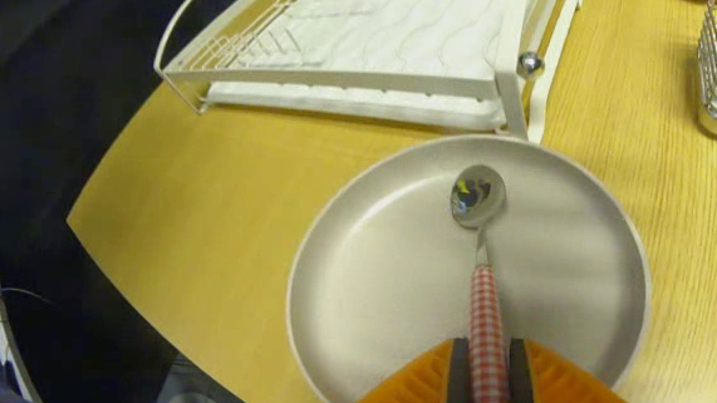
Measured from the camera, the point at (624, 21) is 274 mm away.
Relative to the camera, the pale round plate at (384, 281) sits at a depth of 238 mm.
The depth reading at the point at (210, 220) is 355 mm.
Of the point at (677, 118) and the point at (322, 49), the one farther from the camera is the point at (322, 49).
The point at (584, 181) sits 189 mm from the camera.
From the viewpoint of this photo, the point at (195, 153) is 429 mm away.
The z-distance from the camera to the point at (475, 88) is 205 mm.
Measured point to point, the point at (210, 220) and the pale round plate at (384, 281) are 193 mm apart.
